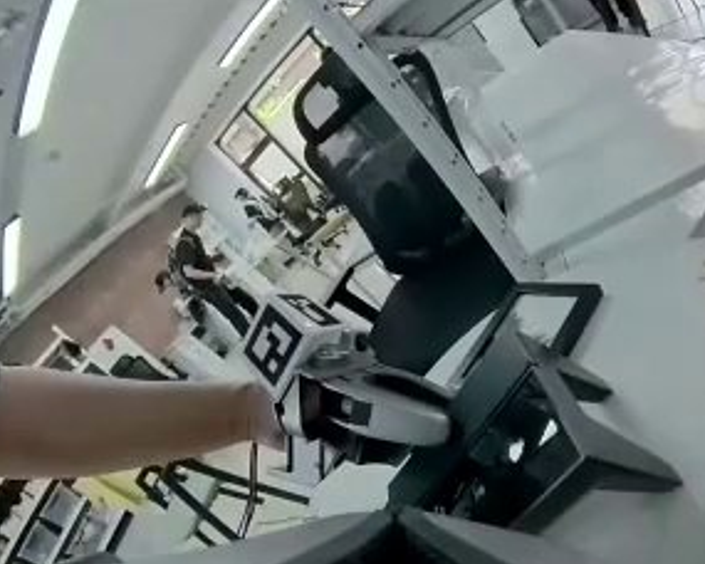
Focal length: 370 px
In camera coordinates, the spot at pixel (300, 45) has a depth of 3.47 m.
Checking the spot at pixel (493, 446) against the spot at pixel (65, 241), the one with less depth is the spot at pixel (493, 446).
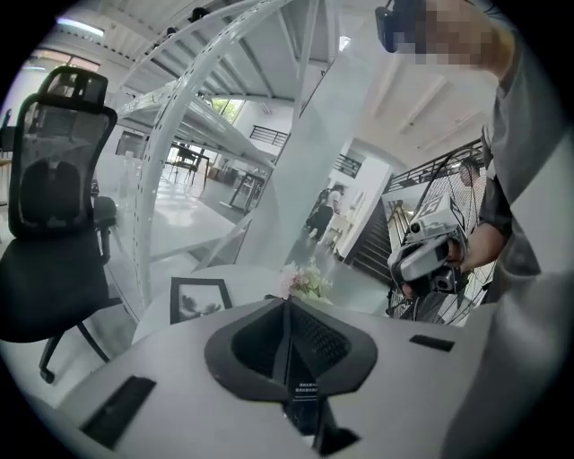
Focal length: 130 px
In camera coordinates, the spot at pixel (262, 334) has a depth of 0.08 m.
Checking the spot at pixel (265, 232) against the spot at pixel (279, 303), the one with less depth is the spot at pixel (279, 303).
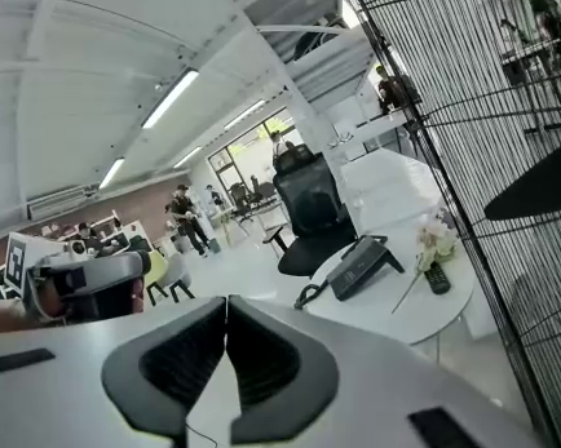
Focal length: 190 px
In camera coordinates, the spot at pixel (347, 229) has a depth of 1.29 m.
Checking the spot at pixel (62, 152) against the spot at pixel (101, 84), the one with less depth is the spot at pixel (101, 84).
